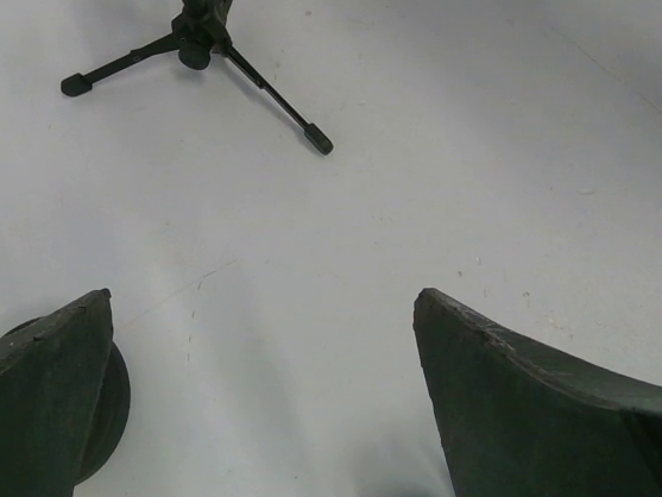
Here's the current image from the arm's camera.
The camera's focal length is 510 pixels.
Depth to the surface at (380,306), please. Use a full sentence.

The z-distance from the camera to the surface at (380,306) is 31.7 centimetres.

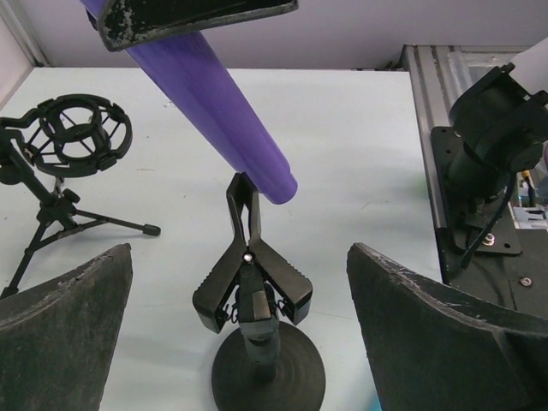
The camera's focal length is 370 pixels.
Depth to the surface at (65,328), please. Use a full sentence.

The z-distance from the camera to the surface at (65,328) is 9.0 centimetres.

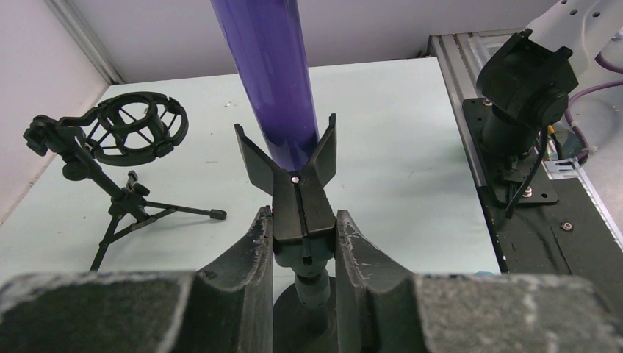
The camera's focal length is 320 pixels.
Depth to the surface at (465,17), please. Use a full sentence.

The z-distance from the camera to the surface at (465,17) is 61.0 centimetres.

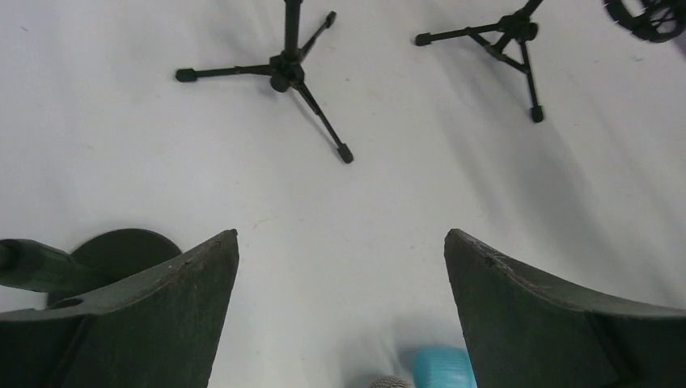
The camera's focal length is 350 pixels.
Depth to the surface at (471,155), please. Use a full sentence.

The z-distance from the camera to the surface at (471,155) is 42.4 centimetres.

